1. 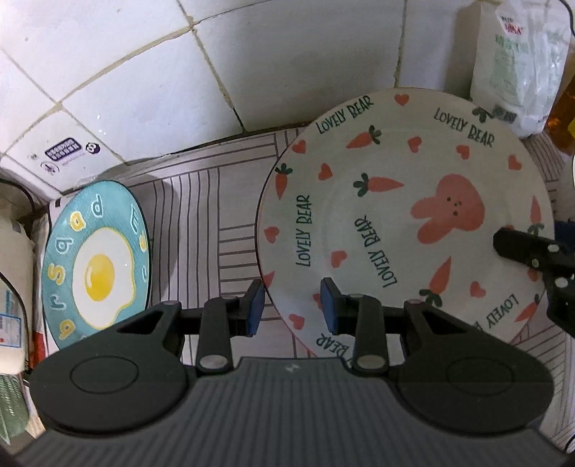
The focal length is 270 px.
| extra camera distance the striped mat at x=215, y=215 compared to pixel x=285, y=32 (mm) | 77 |
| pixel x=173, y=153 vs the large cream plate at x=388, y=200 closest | large cream plate at x=388, y=200 |
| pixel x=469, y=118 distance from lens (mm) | 150 |
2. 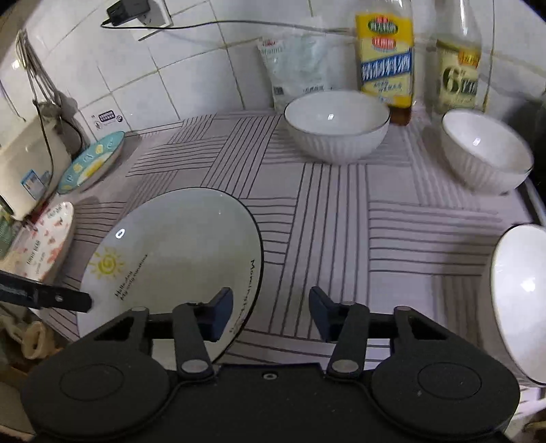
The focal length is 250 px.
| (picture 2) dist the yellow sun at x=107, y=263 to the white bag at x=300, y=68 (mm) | 372 |
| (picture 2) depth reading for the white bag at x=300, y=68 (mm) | 321 |
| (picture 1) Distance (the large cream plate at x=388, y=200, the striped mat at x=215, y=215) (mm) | 148 |
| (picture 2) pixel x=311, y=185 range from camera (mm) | 284 |
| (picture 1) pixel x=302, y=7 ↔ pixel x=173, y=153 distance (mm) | 204 |
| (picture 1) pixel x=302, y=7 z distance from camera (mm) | 141 |
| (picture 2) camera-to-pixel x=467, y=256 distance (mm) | 190 |
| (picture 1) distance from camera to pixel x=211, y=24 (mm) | 146 |
